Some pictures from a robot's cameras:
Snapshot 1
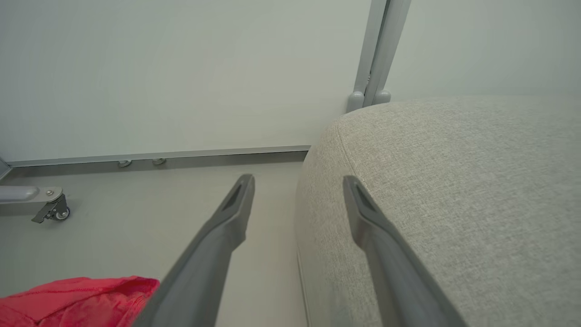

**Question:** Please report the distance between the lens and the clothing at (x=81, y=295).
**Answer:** The camera is 27.0 centimetres from the clothing at (x=81, y=295).

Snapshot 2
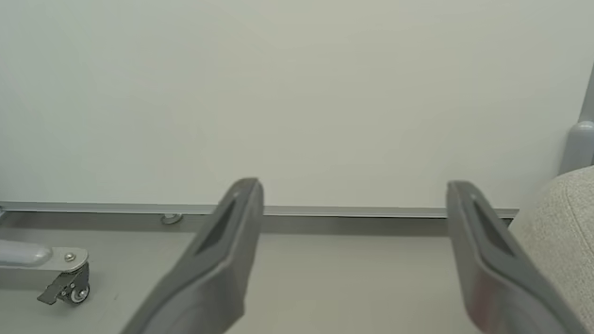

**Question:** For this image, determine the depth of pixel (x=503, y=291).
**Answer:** It's 7.6 centimetres away.

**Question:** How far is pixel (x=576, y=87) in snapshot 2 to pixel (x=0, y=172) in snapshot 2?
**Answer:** They're about 91.0 centimetres apart.

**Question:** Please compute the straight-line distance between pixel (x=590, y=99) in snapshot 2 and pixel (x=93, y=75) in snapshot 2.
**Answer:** The distance is about 69.6 centimetres.

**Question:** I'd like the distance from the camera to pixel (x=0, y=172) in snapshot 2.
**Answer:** It's roughly 81.5 centimetres from the lens.

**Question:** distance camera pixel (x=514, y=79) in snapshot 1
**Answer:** Close to 56.4 centimetres.

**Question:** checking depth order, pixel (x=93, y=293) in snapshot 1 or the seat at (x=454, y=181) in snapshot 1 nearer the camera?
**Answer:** That's the seat at (x=454, y=181) in snapshot 1.

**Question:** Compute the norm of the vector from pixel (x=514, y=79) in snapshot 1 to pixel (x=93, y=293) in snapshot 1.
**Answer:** Looks like 98.0 centimetres.

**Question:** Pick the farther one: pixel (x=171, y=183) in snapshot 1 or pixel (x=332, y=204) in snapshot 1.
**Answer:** Farther: pixel (x=171, y=183) in snapshot 1

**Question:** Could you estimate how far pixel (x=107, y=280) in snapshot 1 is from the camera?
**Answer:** 29.4 centimetres or so.

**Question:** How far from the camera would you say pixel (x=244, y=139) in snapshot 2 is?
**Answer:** It's 70.7 centimetres away.

